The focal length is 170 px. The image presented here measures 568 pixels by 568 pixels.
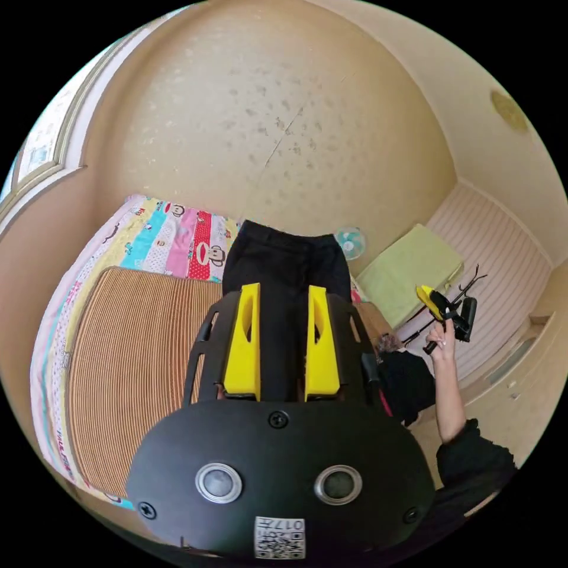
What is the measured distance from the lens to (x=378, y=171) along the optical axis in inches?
43.18

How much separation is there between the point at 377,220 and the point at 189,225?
1704 millimetres

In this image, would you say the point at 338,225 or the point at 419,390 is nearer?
the point at 419,390

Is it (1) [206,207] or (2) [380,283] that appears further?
(2) [380,283]

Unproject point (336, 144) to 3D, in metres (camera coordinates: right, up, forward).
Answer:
(0.364, 1.042, 0.889)

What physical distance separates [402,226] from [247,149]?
1913 millimetres

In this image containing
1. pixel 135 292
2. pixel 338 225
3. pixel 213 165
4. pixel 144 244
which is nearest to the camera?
pixel 135 292

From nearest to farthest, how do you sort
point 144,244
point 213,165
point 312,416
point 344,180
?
point 312,416 < point 144,244 < point 213,165 < point 344,180

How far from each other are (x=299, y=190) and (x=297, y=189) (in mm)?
13

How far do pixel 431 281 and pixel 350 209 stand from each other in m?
1.276

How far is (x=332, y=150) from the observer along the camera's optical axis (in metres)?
0.919

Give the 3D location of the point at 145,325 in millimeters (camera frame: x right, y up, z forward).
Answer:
(-446, -111, 410)

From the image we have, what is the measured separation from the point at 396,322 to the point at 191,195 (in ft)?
7.554

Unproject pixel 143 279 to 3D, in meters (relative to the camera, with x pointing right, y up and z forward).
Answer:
(-0.544, 0.042, 0.498)

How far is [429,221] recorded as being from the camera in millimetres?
1732

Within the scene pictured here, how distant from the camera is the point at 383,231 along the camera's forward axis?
5.446 feet

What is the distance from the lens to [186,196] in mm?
900

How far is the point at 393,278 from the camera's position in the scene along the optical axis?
1.824 meters

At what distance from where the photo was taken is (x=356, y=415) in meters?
0.046

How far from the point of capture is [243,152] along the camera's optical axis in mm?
814

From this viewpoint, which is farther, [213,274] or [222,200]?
[222,200]

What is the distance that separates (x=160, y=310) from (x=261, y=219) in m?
0.984

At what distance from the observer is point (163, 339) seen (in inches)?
16.53
